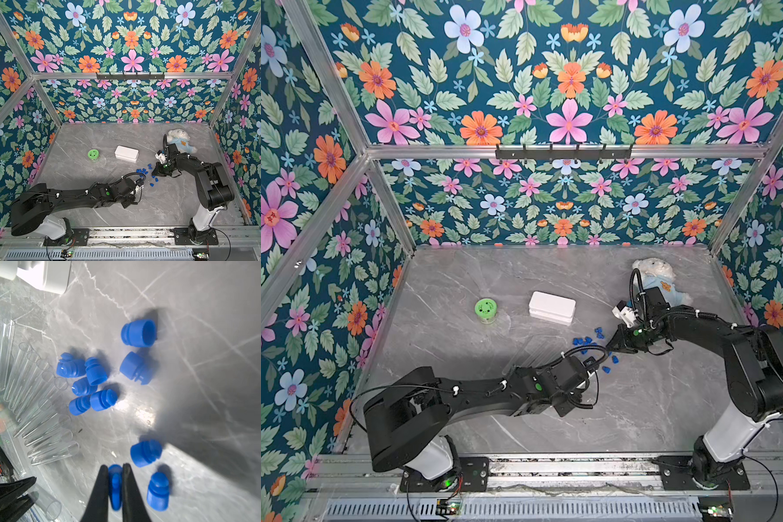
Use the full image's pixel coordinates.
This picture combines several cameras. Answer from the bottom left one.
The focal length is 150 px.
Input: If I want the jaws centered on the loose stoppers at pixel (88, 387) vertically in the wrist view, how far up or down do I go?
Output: Up by 0.030 m.
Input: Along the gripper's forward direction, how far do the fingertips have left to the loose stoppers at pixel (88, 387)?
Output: 0.054 m.
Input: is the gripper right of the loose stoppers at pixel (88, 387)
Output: Yes.
